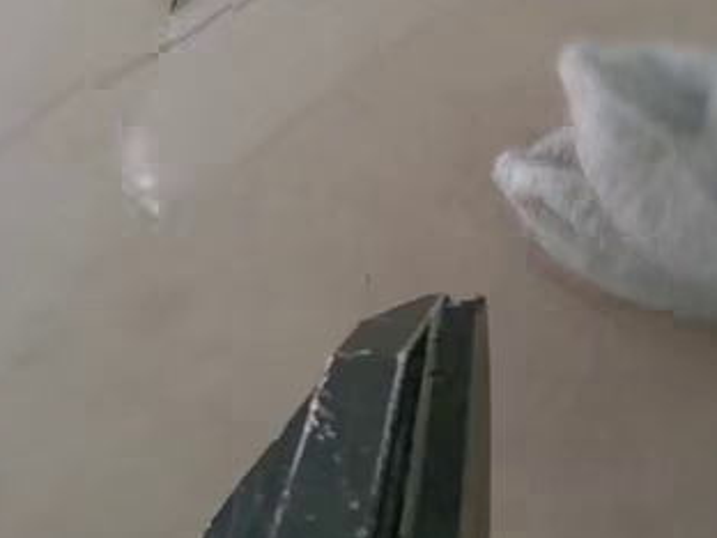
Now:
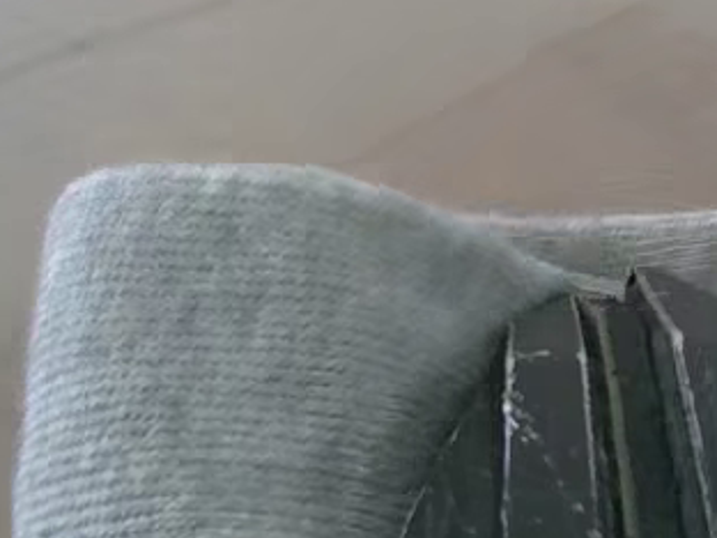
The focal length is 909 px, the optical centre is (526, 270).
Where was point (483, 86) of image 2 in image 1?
out of view
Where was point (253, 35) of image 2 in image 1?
out of view
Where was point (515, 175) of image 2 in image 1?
[545, 5]
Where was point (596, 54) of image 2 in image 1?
out of view
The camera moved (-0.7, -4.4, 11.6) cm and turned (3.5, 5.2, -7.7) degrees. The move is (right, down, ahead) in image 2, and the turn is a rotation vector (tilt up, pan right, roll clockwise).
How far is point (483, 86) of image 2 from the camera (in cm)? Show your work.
Match in image 1: out of view, so can't triangulate
Depth by eye ≈ 14.8 cm
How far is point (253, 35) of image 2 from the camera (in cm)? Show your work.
Match in image 1: out of view, so can't triangulate
Depth by eye ≈ 14.3 cm
